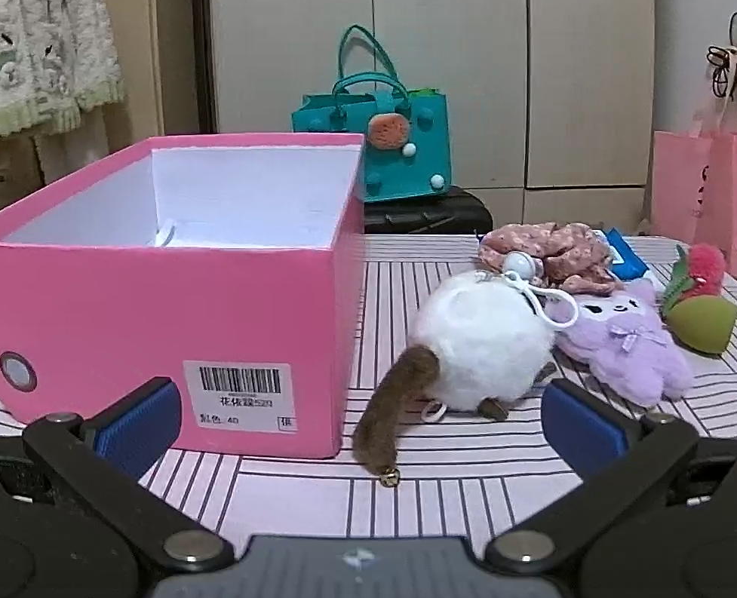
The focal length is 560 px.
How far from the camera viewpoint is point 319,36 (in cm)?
112.8

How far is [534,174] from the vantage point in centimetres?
130.4

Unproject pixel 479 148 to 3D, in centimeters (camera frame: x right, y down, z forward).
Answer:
(26.0, -34.9, 126.6)

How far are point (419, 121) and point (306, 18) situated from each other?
0.355 meters

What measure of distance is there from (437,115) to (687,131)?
2.023 ft

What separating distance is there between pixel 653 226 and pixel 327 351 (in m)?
1.132

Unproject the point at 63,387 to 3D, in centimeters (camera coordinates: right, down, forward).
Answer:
(-16.0, 5.0, 26.5)

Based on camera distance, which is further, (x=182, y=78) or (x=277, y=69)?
(x=182, y=78)

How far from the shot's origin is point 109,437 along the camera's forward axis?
101 millimetres

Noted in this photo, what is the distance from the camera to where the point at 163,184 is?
50.6 centimetres

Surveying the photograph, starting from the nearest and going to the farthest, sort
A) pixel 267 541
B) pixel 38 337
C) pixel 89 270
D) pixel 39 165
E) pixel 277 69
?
1. pixel 267 541
2. pixel 89 270
3. pixel 38 337
4. pixel 277 69
5. pixel 39 165

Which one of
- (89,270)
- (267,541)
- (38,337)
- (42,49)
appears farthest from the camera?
(42,49)

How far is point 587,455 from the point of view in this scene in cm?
11.1

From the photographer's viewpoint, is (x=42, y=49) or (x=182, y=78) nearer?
(x=42, y=49)

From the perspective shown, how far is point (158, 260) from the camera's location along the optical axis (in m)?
0.226

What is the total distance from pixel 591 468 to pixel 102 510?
0.304 feet

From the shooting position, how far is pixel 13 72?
849mm

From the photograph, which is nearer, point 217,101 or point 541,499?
point 541,499

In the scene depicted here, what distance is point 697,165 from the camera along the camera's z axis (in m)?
0.982

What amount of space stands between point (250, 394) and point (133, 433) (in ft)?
0.479

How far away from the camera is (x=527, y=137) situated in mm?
1263

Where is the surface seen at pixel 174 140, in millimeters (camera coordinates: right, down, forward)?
(-181, -146, 490)

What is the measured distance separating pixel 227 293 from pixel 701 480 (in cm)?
19.2
